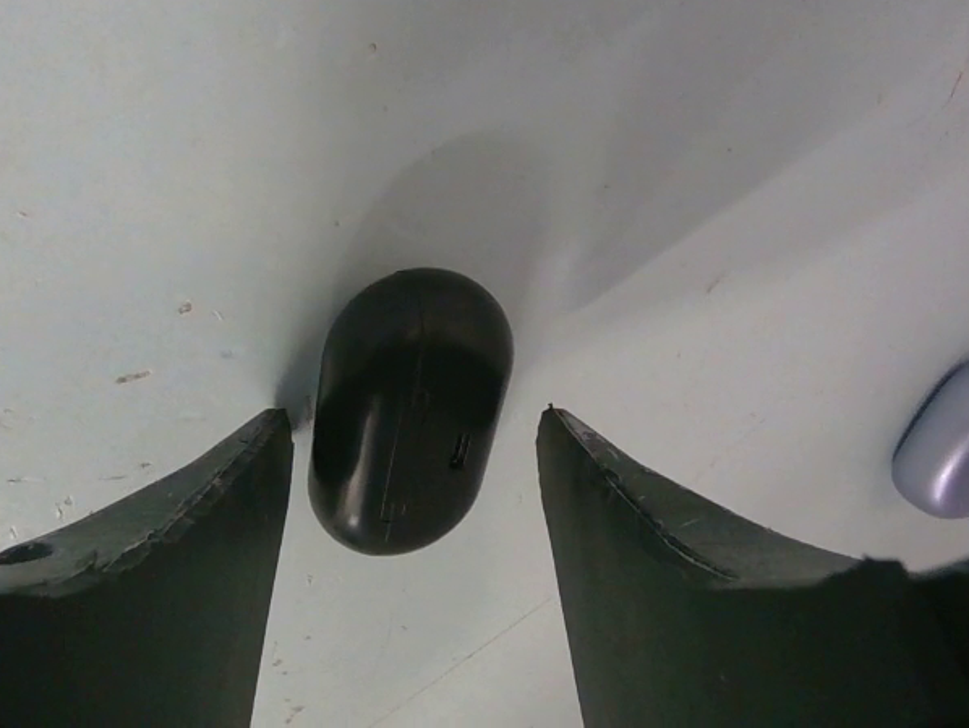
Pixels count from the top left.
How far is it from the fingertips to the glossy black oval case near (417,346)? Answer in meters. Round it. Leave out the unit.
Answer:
0.02
